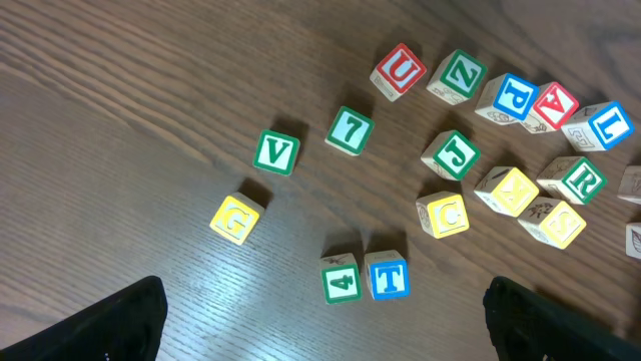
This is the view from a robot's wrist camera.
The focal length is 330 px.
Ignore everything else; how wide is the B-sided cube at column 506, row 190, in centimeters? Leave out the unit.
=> 4
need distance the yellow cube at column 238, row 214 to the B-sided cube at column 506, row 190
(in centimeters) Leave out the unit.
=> 22
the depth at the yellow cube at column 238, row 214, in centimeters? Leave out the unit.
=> 26
